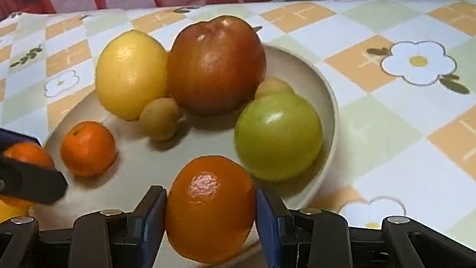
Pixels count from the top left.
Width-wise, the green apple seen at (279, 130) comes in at 5 cm.
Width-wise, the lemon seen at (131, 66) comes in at 6 cm.
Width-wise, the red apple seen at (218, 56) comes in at 7 cm.
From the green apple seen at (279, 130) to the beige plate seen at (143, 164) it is 10 cm.
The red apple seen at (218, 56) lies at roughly 25 cm from the camera.
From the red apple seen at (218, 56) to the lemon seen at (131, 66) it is 6 cm.
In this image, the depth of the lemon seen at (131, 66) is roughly 27 cm.
